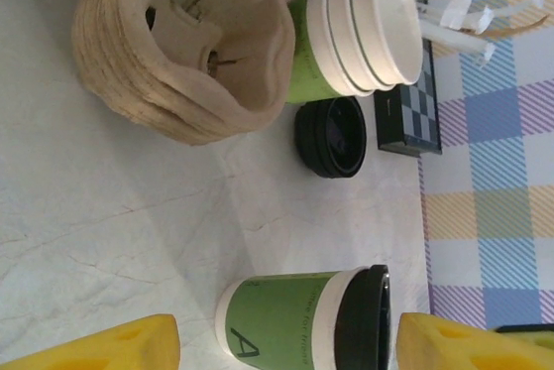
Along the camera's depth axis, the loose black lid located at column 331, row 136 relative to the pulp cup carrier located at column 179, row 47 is farther.
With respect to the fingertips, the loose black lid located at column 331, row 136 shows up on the right side of the frame.
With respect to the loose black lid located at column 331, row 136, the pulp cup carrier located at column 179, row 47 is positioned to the left in the frame.
